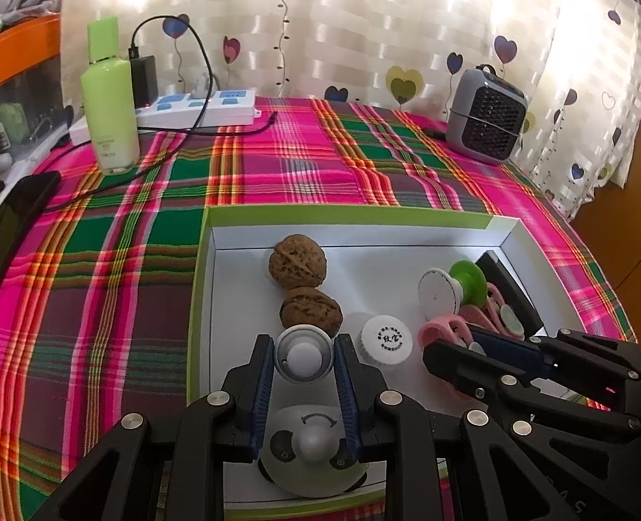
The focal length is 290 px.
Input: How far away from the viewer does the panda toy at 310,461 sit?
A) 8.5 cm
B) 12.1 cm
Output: A) 8.5 cm
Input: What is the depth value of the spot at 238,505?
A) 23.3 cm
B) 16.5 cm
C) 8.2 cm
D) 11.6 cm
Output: C) 8.2 cm
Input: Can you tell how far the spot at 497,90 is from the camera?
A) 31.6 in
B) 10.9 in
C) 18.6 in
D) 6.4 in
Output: B) 10.9 in
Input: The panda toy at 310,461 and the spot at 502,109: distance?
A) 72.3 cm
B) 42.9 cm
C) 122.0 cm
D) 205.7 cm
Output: B) 42.9 cm
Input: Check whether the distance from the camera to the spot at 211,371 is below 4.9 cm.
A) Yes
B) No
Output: B) No
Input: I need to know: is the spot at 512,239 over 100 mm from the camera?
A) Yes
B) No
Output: A) Yes
